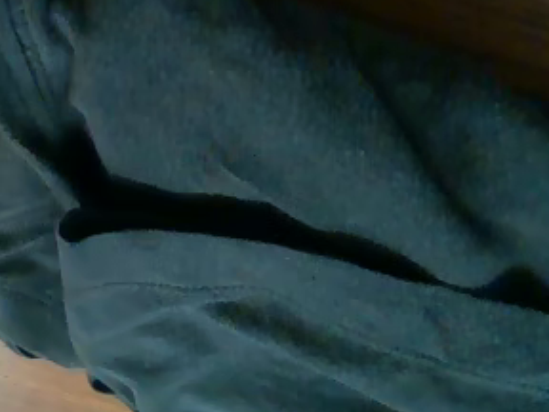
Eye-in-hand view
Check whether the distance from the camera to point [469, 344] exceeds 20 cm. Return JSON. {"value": false}
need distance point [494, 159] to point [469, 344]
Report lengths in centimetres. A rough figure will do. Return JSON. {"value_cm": 5}
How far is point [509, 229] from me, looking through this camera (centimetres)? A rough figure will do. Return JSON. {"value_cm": 15}
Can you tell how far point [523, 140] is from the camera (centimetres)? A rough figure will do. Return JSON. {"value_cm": 14}
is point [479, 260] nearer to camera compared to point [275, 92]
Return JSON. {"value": false}
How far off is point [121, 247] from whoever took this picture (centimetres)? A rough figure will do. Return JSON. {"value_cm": 15}
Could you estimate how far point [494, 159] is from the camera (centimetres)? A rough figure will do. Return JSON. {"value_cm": 14}
